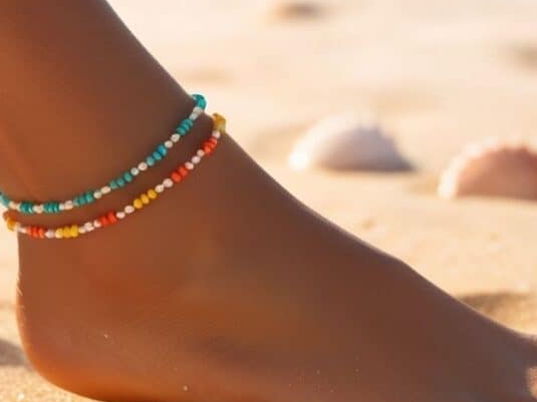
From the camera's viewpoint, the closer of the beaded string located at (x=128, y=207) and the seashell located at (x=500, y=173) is the beaded string.
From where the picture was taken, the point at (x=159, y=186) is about 66.2cm away.
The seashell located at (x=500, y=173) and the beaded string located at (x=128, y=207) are 39.8cm apart.
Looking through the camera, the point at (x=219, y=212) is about 66.8cm away.
